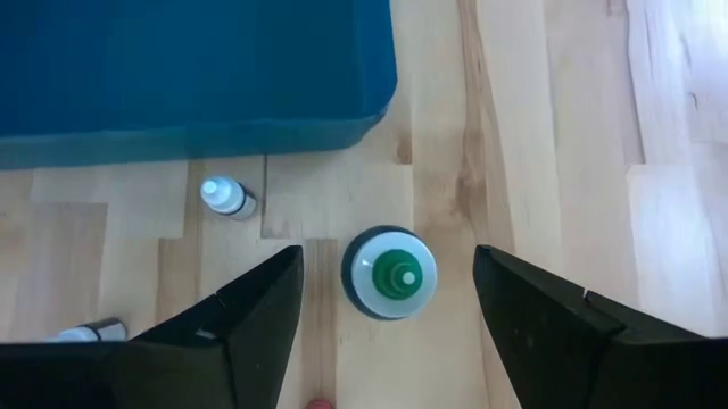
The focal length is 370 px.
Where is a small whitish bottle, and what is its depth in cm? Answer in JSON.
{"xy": [228, 195], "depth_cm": 17.2}
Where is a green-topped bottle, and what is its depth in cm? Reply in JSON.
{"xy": [390, 273], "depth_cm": 11.2}
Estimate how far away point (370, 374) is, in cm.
20.1
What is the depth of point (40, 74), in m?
0.218
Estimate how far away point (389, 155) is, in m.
0.220
